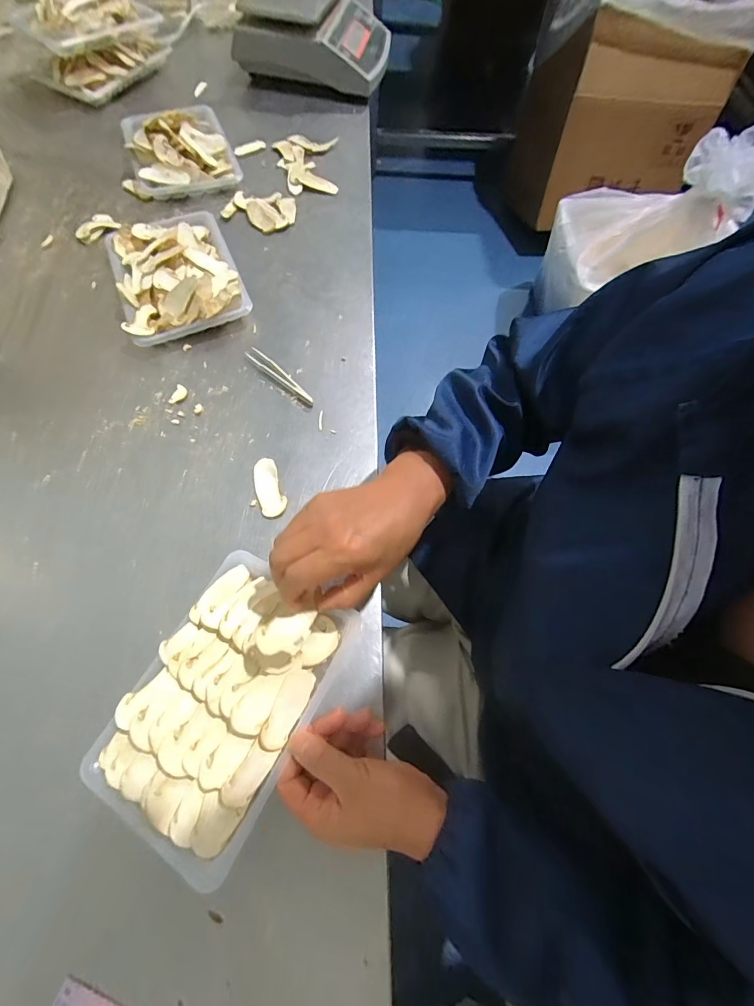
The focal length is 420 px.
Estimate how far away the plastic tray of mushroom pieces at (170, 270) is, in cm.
53.3
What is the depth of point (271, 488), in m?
0.440
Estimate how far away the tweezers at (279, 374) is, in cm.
50.2
